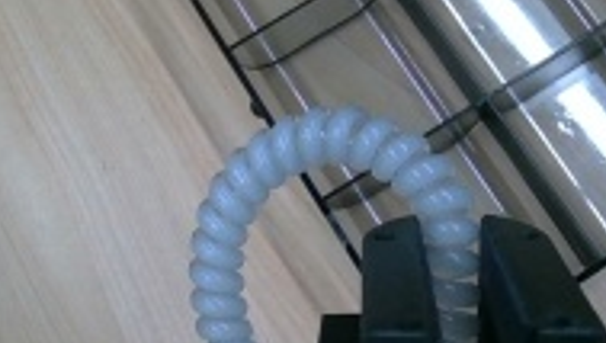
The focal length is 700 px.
(1) the camera and the spot at pixel column 49, row 4 more than 12 cm apart?
Solution: Yes
(2) Measure the straight-line distance from the spot at pixel column 569, row 200 to the spot at pixel column 517, row 59. In cm, please.
Solution: ~5.3 cm
(3) How far from the spot at pixel column 65, row 222 is the spot at pixel column 49, row 4? In cm, please.
Solution: ~8.3 cm
(4) What is the direct line distance between the spot at pixel column 479, row 133 and the spot at pixel column 30, row 88? In cm, please.
Solution: ~16.2 cm
(5) What's the depth of the spot at pixel column 65, row 222 in this frame? In cm, please.
Solution: ~25.3 cm
(6) Tell me the distance from the viewpoint to the spot at pixel column 569, row 200. In cm, please.
Solution: ~22.4 cm
(7) Report the depth value at the spot at pixel column 30, row 88. In cm, please.
Solution: ~26.8 cm
